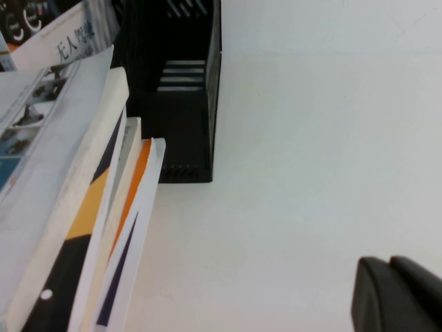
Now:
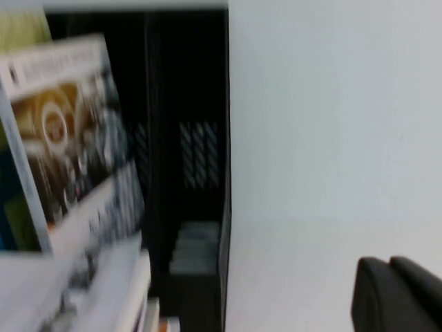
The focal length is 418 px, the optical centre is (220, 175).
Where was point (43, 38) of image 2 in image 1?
out of view
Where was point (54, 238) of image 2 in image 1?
[16, 58]
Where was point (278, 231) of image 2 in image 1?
[273, 64]
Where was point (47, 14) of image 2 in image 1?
out of view
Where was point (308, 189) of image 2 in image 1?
[307, 13]
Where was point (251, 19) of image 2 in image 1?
out of view
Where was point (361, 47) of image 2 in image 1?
out of view
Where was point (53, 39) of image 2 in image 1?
out of view
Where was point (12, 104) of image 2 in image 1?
out of view
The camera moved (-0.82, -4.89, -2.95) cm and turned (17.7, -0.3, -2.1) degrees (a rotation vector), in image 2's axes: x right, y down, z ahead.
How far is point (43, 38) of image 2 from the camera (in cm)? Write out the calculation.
Same point in image 1: out of view, so can't triangulate
Depth by eye ≈ 46.3 cm
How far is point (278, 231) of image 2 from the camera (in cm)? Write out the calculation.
Same point in image 1: (273, 64)
Lens distortion: small
Without the rotation = (273, 64) rotated by (-17.7, 0.3, 2.1) degrees = (275, 198)
Parallax in y = 198 - 231 = -33 px
Pixels from centre = 198 - 175 = 23 px
Depth = (focal length * move down - pixels from centre * move ahead) / parallax = (418 * (-4.89) - 23 * (-2.95)) / (-33) = (-2044.02 - (-67.85)) / (-33) = -1976.17 / (-33) = 59.9 cm
